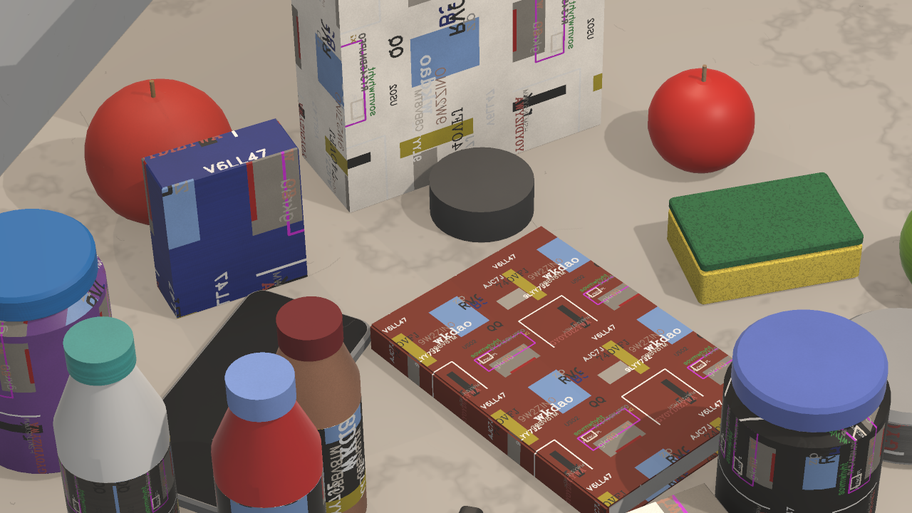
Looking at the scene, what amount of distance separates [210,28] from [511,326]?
0.35 meters

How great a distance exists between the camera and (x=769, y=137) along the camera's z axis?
4.508ft

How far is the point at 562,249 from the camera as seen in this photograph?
127.4cm

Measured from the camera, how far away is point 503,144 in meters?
1.35

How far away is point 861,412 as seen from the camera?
1069 mm

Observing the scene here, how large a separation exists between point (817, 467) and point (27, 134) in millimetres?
861

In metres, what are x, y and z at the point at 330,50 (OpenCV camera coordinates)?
(-0.067, -0.109, 1.269)

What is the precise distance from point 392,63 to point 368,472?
0.773 feet

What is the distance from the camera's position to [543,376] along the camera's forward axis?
1198 mm

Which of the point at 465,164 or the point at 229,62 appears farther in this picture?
the point at 229,62

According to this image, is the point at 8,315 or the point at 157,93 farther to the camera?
the point at 157,93

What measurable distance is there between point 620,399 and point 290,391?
0.740 feet

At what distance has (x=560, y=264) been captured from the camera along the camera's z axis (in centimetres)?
126.4

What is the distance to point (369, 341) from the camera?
1240 mm

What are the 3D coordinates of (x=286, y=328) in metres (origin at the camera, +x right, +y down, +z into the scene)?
(-0.076, 0.032, 1.070)

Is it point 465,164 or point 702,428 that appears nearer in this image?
point 702,428

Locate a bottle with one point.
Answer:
[112,426]

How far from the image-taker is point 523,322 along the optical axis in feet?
4.03
